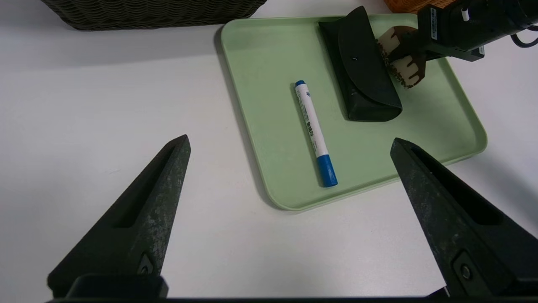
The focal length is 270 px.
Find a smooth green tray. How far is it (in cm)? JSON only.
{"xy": [275, 53], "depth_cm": 38.3}
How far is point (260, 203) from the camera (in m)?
0.309
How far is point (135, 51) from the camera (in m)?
0.331
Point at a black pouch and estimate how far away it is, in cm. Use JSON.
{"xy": [367, 86], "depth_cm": 36.4}
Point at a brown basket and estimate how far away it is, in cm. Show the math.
Pixel: (90, 15)
Edges: (58, 15), (251, 15)
Span in the image = 251 − 58 = 193 px
Actual span ≈ 22.5 cm
Distance from the camera = focal length × actual span / span in the image = 270 × 22.5 / 193 = 31.5 cm
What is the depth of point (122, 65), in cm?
32.1
